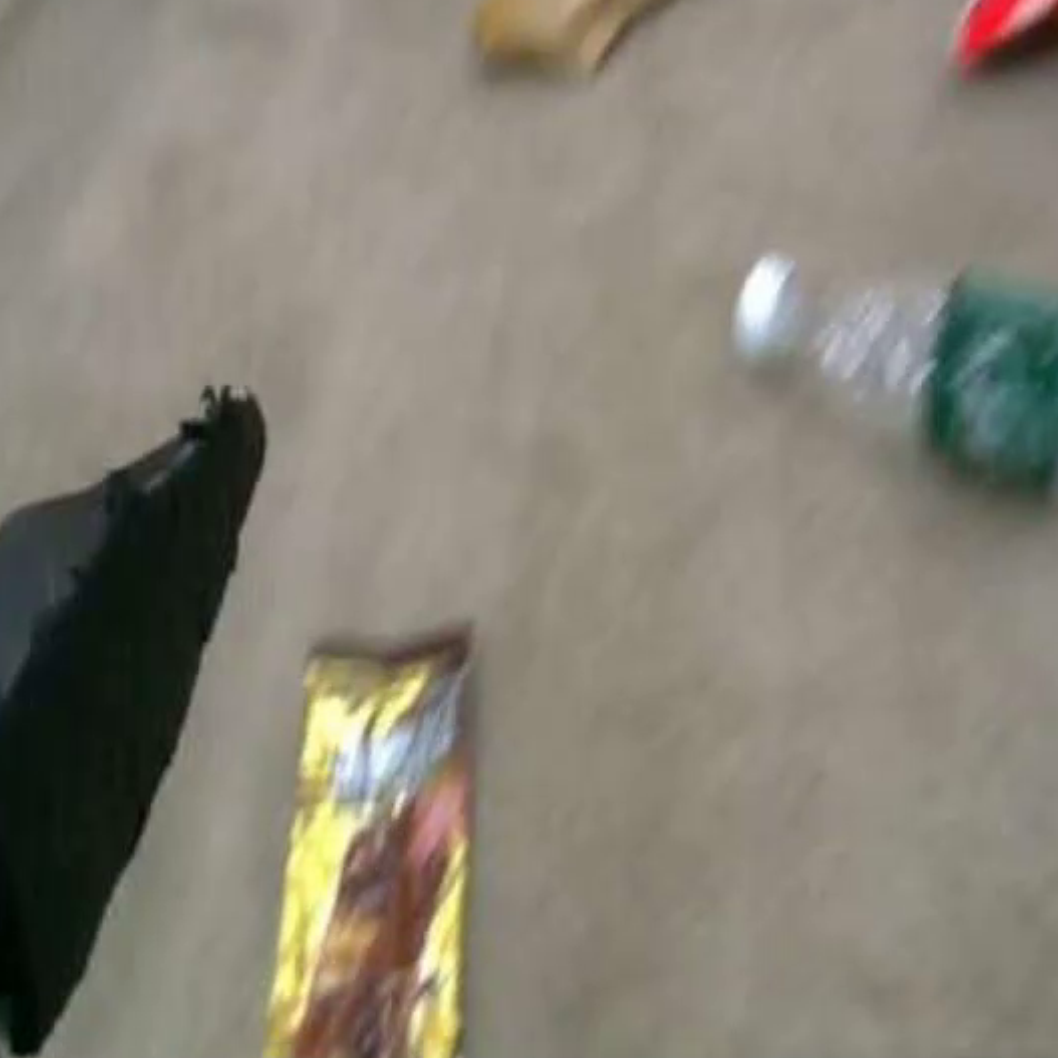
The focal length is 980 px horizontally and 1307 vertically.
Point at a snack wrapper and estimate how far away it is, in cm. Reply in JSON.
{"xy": [380, 858], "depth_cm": 38.0}
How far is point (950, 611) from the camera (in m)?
0.389
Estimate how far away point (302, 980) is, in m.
0.361
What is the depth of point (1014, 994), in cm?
31.9
